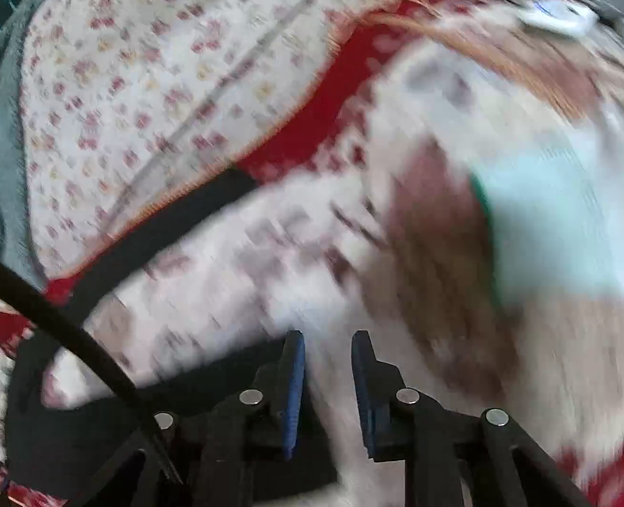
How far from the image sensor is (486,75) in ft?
0.47

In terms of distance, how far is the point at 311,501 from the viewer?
126 millimetres

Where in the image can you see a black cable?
[35,295]

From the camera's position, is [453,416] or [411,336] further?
[411,336]

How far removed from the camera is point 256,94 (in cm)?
35.9

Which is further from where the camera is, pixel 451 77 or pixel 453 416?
pixel 451 77

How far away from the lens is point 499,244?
117 millimetres

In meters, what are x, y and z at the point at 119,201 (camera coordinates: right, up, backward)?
(-0.319, 0.088, -0.405)

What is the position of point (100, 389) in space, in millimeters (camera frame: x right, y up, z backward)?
(-219, -135, -218)

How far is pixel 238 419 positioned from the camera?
0.221ft

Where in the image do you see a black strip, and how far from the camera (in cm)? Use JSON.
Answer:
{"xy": [168, 228], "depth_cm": 34.4}

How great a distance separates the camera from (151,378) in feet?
0.67

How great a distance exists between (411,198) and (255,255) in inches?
5.35

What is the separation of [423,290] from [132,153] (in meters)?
0.45

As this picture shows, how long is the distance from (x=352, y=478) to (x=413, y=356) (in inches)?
3.26

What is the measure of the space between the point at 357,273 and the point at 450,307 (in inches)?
2.90

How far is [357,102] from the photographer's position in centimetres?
26.7

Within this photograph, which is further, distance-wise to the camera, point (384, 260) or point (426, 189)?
point (384, 260)

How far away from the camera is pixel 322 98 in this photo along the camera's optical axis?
32.6cm
